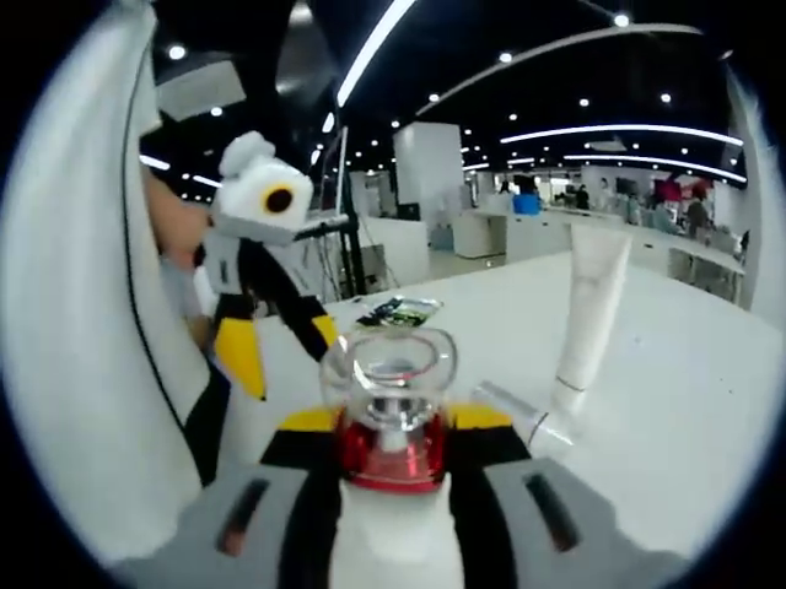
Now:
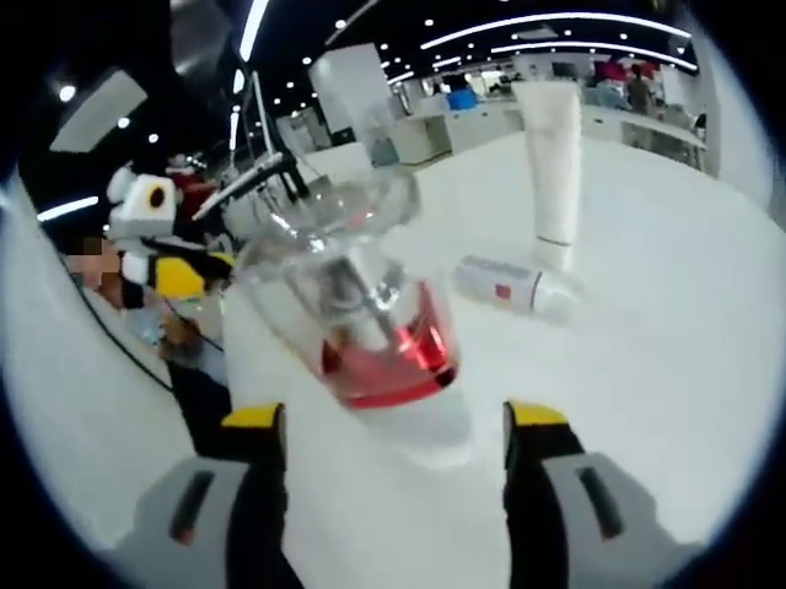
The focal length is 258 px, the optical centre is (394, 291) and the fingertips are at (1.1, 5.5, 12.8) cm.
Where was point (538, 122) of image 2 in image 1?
[586, 270]
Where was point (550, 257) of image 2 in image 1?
[563, 397]
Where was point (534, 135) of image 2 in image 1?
[579, 282]
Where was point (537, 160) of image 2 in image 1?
[576, 305]
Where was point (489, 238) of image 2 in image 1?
[513, 365]
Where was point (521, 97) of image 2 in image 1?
[575, 242]
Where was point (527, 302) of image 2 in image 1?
[527, 436]
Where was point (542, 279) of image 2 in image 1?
[546, 419]
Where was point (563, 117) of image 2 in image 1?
[609, 267]
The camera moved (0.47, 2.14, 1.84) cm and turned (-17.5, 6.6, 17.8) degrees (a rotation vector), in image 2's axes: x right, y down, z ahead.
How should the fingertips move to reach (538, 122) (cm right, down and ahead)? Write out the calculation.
Match in image 1: (586, 270)
Lens distortion: too large to triangulate
Estimated depth ≈ 15.3 cm
Right of the camera ≈ 11.8 cm
Down from the camera ≈ -14.0 cm
Offset = (right, down, depth) − fingertips = (11.8, -14.0, 15.3) − (1.1, 5.5, 12.8) = (10.7, -19.5, 2.5) cm
Is that point where the fingertips would close? no
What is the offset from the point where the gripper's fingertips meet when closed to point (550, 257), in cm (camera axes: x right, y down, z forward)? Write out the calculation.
Match in image 1: (563, 397)
Lens distortion: too large to triangulate
Estimated depth ≈ 22.8 cm
Right of the camera ≈ 16.0 cm
Down from the camera ≈ -3.6 cm
Offset = (right, down, depth) − fingertips = (16.0, -3.6, 22.8) − (1.1, 5.5, 12.8) = (14.9, -9.1, 10.0) cm
Is that point where the fingertips would close? no
